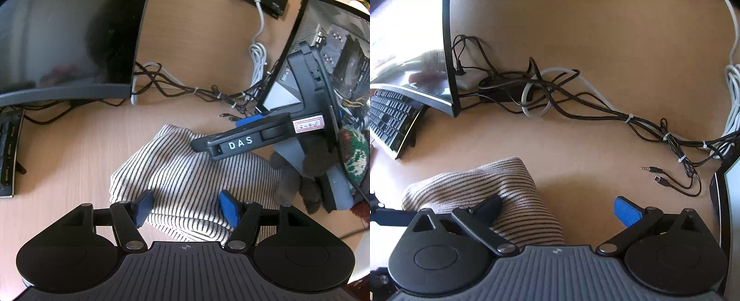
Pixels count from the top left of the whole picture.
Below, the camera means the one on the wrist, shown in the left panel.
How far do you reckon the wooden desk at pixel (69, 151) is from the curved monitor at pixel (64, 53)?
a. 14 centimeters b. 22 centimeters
a
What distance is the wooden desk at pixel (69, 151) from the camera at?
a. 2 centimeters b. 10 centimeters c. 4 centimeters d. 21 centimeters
d
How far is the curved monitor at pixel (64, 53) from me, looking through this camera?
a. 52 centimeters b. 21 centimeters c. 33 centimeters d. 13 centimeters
d
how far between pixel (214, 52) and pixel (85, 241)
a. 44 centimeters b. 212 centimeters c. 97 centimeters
a
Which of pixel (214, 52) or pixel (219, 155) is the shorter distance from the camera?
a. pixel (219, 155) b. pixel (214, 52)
a
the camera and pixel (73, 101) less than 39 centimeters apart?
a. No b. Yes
b
